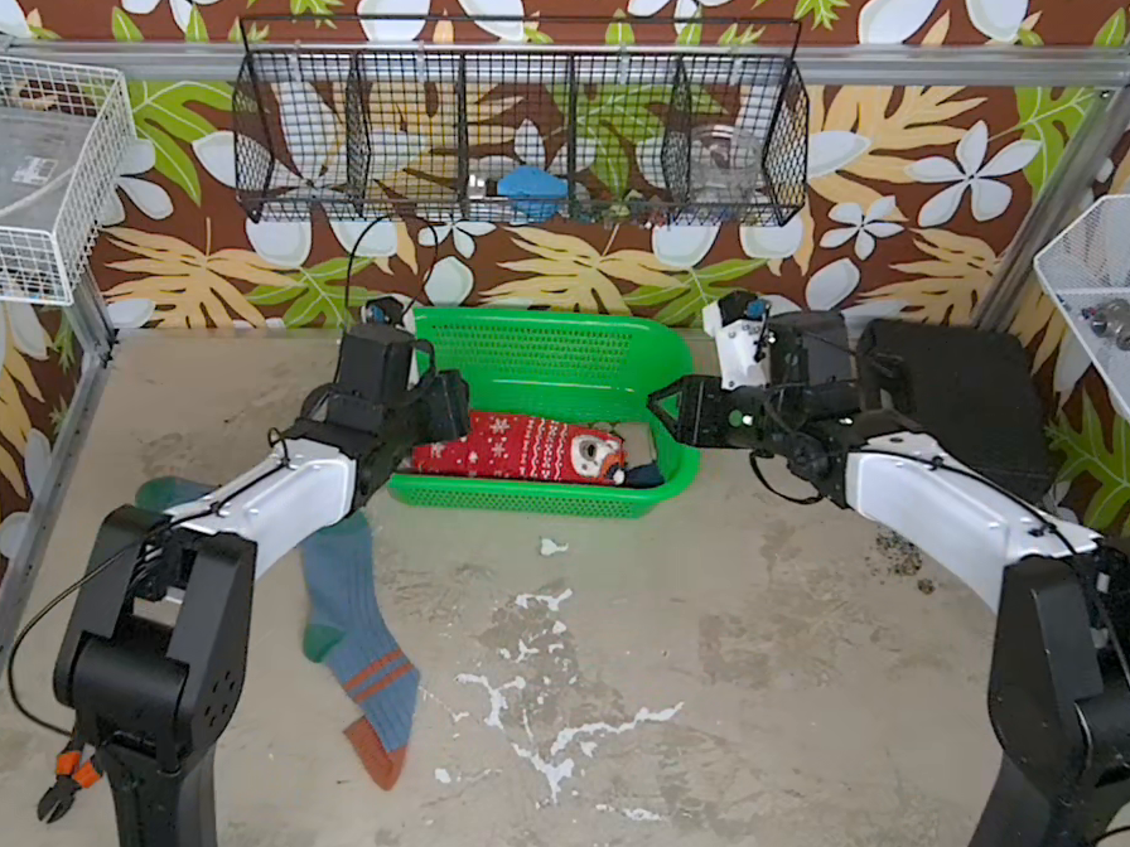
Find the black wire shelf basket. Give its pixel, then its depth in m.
(358, 119), 0.988 m
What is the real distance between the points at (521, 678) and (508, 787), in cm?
10.7
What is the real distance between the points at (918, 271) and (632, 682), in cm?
67.1
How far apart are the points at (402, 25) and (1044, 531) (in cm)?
73.6
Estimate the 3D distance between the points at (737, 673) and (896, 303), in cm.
58.9
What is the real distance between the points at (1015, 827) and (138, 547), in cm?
56.8
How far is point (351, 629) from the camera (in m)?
0.949
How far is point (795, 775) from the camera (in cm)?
87.0
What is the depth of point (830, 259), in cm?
118.4
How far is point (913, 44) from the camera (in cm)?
95.3
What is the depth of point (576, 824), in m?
0.846
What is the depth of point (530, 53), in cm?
92.8
